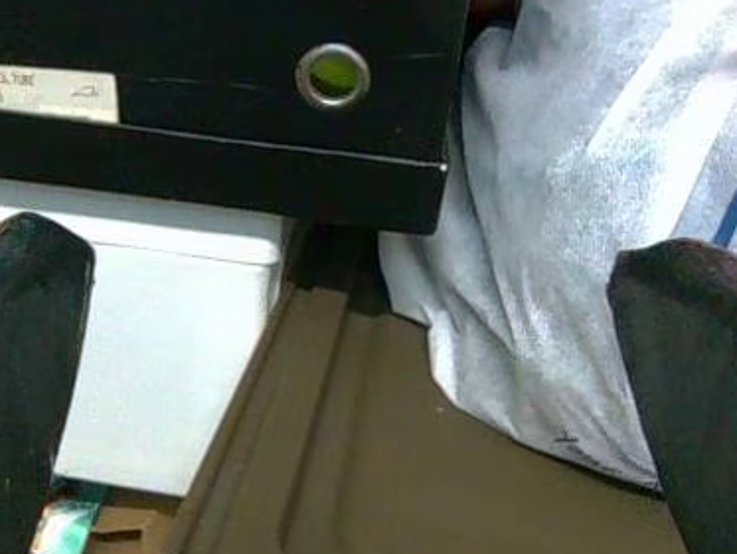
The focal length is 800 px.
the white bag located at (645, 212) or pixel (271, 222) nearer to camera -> white bag located at (645, 212)
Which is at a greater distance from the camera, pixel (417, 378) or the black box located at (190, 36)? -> pixel (417, 378)
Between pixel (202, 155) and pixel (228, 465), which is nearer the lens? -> pixel (228, 465)
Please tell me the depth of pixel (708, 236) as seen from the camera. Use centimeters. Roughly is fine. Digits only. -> 28
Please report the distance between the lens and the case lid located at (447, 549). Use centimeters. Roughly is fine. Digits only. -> 27
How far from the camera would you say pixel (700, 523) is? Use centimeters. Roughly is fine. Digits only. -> 9
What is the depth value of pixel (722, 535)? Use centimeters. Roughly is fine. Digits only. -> 8
